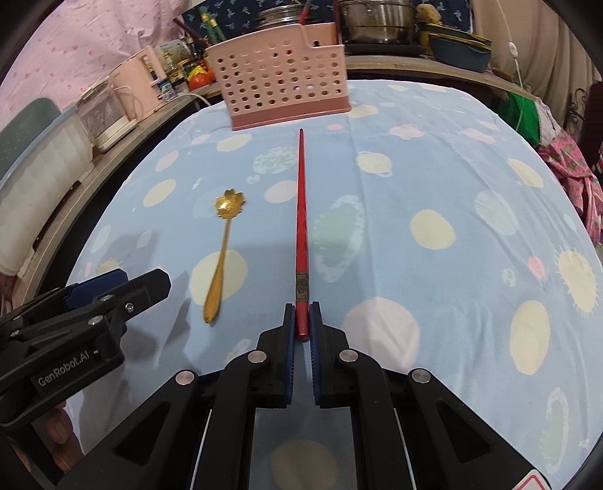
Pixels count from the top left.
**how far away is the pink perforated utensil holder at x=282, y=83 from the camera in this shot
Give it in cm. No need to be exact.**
26 centimetres

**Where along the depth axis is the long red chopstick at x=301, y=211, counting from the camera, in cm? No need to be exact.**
17 centimetres

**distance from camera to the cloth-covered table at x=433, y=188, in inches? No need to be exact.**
7 inches

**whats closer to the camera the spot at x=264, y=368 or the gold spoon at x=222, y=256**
the spot at x=264, y=368

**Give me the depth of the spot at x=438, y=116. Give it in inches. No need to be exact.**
10 inches

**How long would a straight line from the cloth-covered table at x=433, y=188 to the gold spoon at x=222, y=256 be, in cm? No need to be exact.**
18 centimetres

